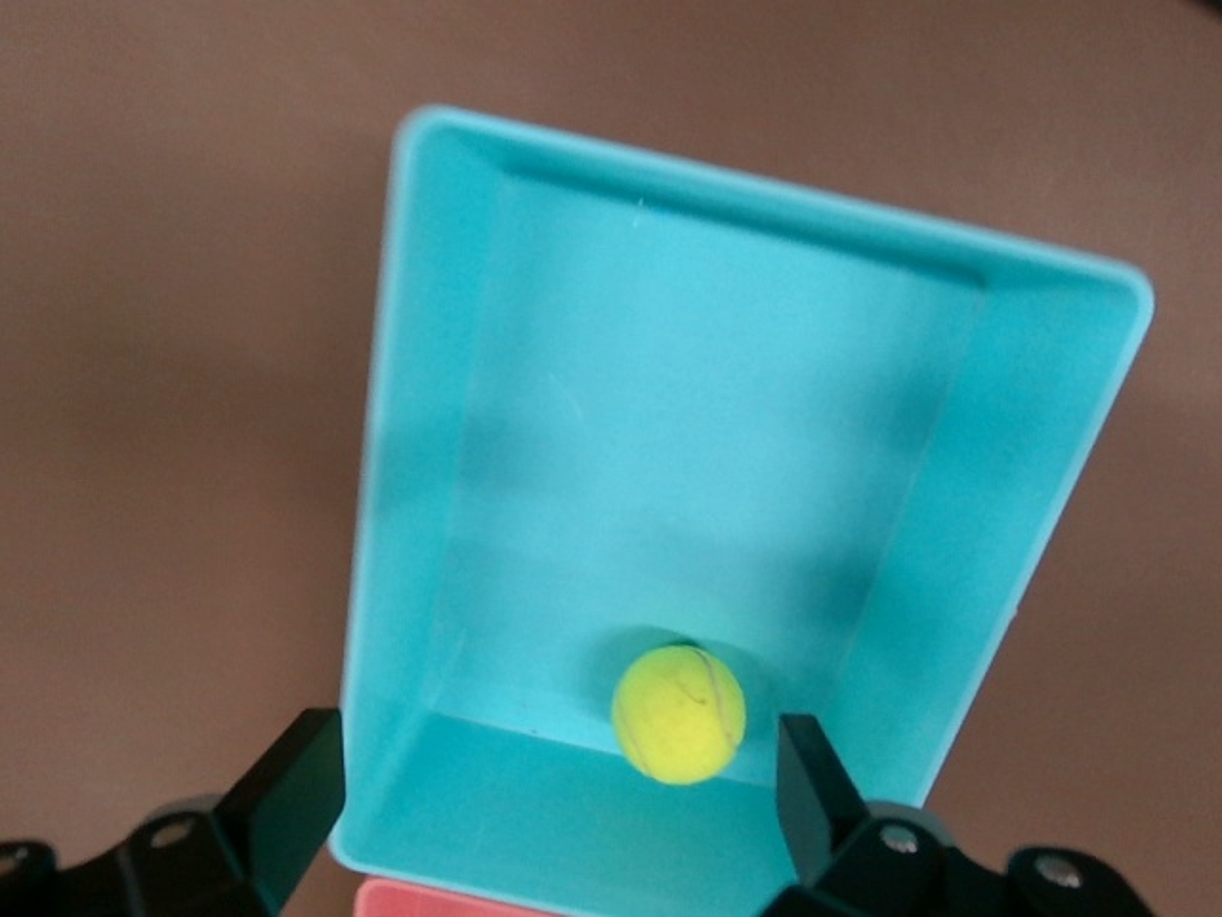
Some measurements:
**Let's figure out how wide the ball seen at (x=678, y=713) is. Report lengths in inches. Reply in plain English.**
In reality, the ball seen at (x=678, y=713) is 2.5 in wide.

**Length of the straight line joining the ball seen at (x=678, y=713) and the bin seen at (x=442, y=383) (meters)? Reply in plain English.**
The estimated distance from the bin seen at (x=442, y=383) to the ball seen at (x=678, y=713) is 0.180 m.

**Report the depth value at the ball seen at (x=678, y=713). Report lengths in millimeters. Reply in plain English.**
The ball seen at (x=678, y=713) appears at a camera distance of 332 mm.

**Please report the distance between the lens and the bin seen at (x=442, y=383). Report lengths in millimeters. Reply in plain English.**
The z-distance from the camera to the bin seen at (x=442, y=383) is 313 mm.

